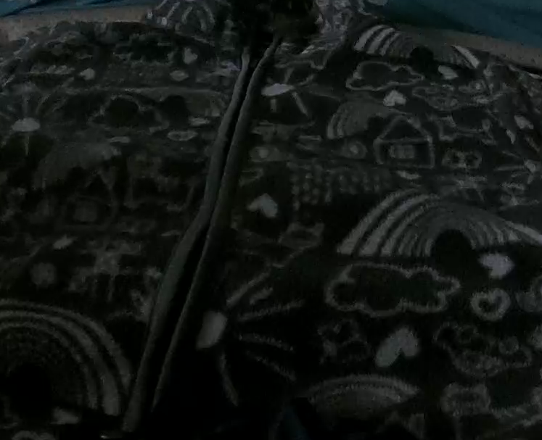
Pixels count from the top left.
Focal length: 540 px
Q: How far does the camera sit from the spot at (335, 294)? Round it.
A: 19 cm
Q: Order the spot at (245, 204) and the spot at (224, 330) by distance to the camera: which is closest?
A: The spot at (224, 330)
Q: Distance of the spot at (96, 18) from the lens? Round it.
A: 42 cm
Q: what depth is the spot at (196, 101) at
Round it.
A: 30 cm
